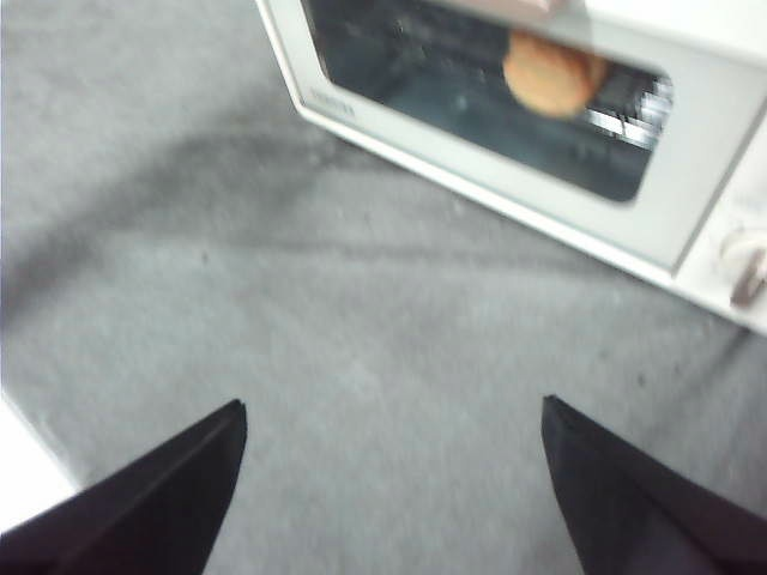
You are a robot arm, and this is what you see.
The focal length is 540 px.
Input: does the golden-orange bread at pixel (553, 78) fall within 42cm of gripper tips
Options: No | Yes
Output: Yes
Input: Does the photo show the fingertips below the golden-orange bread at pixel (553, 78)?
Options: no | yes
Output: yes
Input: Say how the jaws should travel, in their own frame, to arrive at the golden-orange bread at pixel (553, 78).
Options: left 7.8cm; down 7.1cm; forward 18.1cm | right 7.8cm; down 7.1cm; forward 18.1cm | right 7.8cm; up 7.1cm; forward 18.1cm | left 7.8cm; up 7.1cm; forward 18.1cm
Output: right 7.8cm; up 7.1cm; forward 18.1cm
